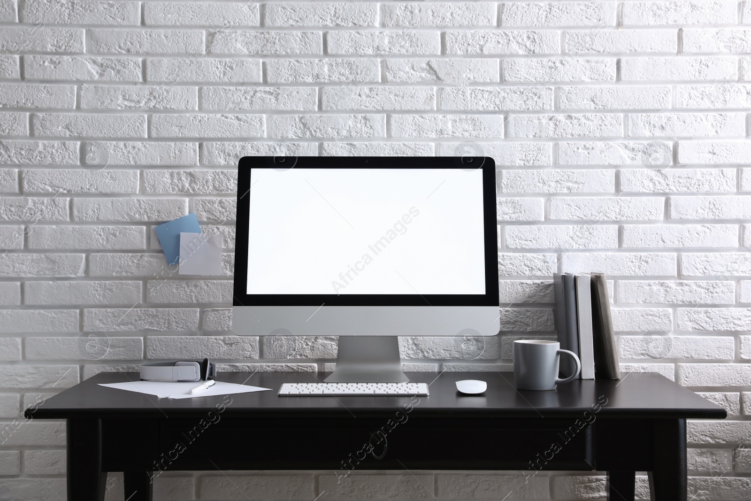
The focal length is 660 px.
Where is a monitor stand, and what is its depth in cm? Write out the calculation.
Location: (368, 360)
Opposite edges: (336, 361), (400, 359)
Apparent span = √((400 - 336)² + (361 - 359)²) = 64 px
Physical span ≈ 14.3 cm
Depth = focal length × physical span / apparent span = 660 × 14.3 / 64 = 147.5 cm
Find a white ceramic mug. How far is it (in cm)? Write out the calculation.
Location: (540, 364)
Opposite edges: (514, 362), (580, 368)
Apparent span = √((580 - 514)² + (368 - 362)²) = 66 px
Physical span ≈ 14.2 cm
Depth = focal length × physical span / apparent span = 660 × 14.2 / 66 = 142.0 cm
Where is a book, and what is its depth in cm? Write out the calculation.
Location: (585, 326)
Opposite edges: (582, 275), (587, 379)
Apparent span = √((587 - 582)² + (379 - 275)²) = 104 px
Physical span ≈ 23.5 cm
Depth = focal length × physical span / apparent span = 660 × 23.5 / 104 = 149.1 cm
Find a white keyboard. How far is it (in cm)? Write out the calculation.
Location: (352, 389)
Opposite edges: (280, 389), (426, 389)
Apparent span = 426 - 280 = 146 px
Physical span ≈ 29.7 cm
Depth = focal length × physical span / apparent span = 660 × 29.7 / 146 = 134.3 cm
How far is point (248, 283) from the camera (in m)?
1.448
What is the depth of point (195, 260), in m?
1.685
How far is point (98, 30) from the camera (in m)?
1.706
